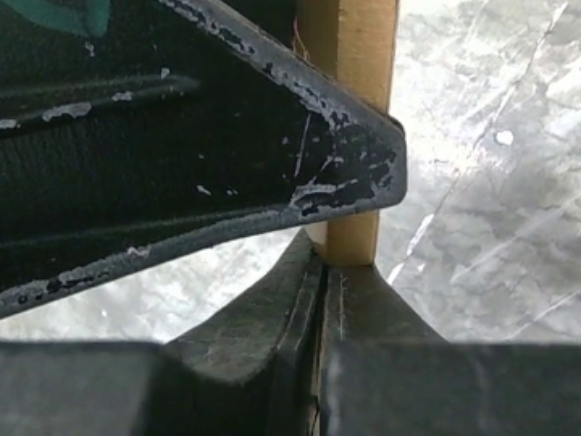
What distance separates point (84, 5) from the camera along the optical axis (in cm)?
7.6

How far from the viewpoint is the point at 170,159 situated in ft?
0.290

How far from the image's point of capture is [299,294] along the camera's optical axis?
99 millimetres

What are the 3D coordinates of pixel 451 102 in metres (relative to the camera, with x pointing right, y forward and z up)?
(0.068, 0.259, 0.048)

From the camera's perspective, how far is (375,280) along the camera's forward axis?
106mm

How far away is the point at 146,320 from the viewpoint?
32.4 cm

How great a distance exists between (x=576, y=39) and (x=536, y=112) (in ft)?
0.109

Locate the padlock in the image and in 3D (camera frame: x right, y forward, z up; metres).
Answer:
[365,23], at (0.011, 0.089, 0.028)

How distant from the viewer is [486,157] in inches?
9.68

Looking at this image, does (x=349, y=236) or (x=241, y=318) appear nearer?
(x=241, y=318)

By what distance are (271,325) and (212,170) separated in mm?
23

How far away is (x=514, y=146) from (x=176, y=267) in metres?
0.171

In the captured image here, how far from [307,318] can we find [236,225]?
0.017m

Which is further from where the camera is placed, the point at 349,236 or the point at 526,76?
the point at 526,76

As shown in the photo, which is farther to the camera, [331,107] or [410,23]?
[410,23]

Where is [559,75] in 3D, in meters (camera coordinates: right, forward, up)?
(0.106, 0.236, 0.056)

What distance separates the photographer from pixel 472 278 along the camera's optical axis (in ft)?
0.786

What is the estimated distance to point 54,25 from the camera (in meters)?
0.077
